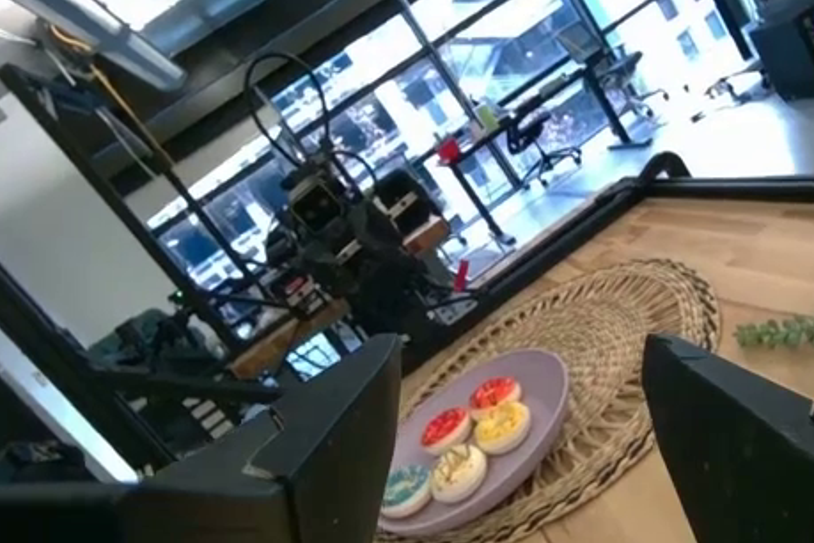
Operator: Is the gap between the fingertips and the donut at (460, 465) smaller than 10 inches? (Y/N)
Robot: N
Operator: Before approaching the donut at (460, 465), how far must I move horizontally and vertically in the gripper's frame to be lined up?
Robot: 1.0 inches to the left, 9.3 inches down
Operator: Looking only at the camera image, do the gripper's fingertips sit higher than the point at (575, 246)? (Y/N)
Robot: N
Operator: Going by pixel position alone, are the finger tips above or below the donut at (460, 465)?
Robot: above
